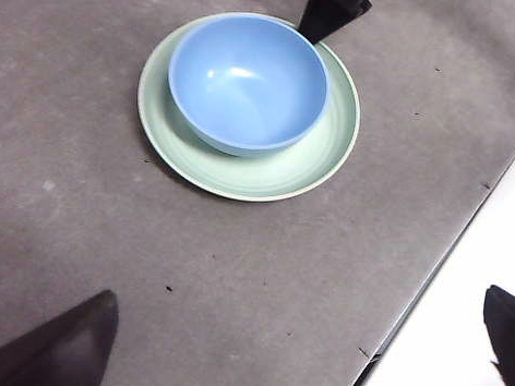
is the bowl @ [248, 83] down or up from the plate @ [273, 177] in the frame
(1) up
(2) down
(1)
In this frame, does nudging the gripper right put more distance between it and the plate @ [273, 177]?
(1) Yes
(2) No
(1)
Is your hand currently to the left of the bowl @ [248, 83]?
(1) Yes
(2) No
(2)
